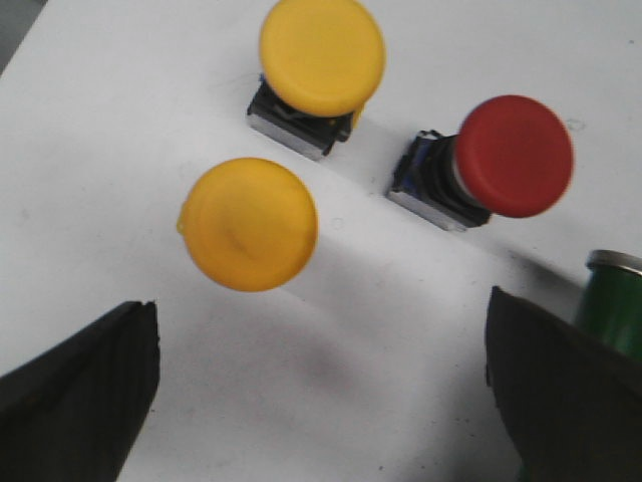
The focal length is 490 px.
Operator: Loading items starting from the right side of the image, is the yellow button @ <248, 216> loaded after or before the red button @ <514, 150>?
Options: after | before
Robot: after
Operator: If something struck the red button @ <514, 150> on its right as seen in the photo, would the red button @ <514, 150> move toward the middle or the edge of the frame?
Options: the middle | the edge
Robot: the middle
